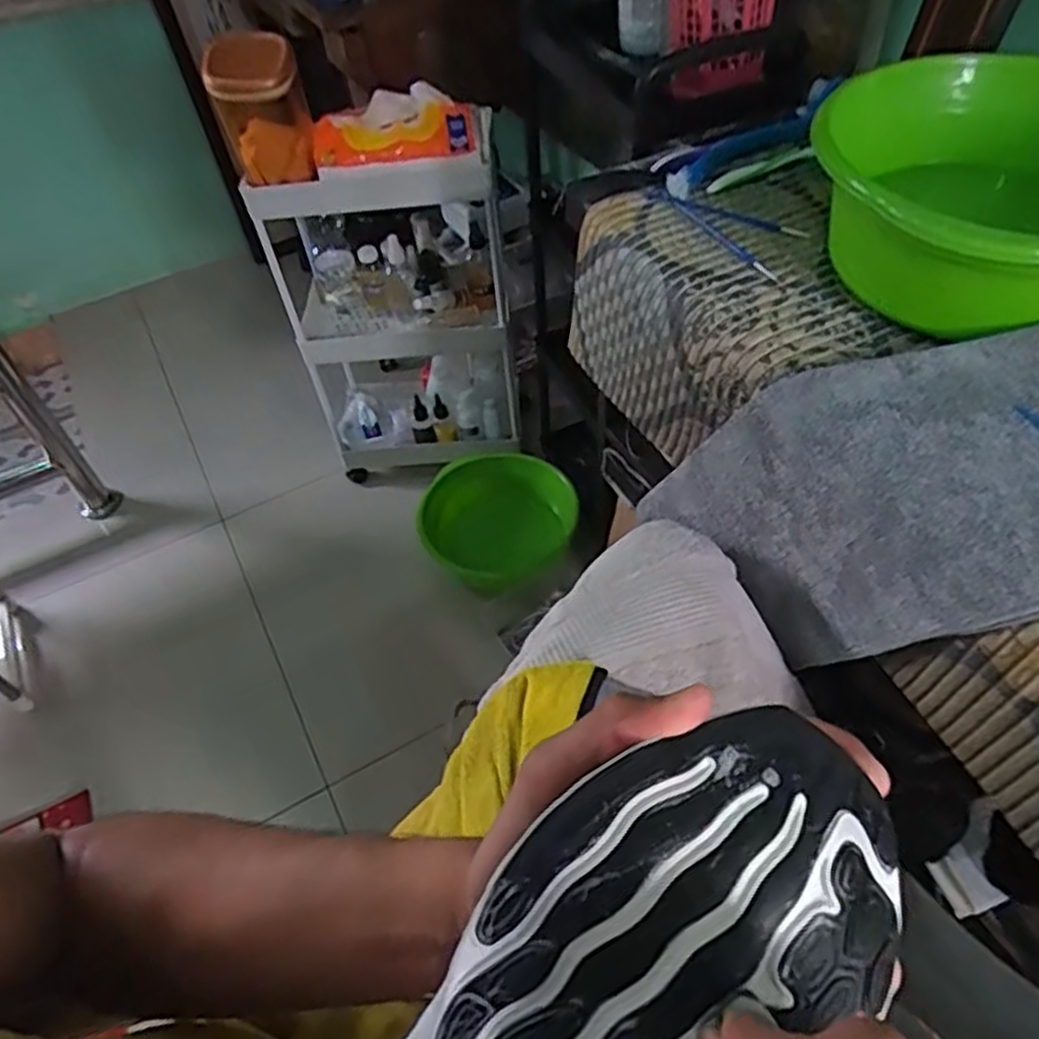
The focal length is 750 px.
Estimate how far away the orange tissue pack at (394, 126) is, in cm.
100.1
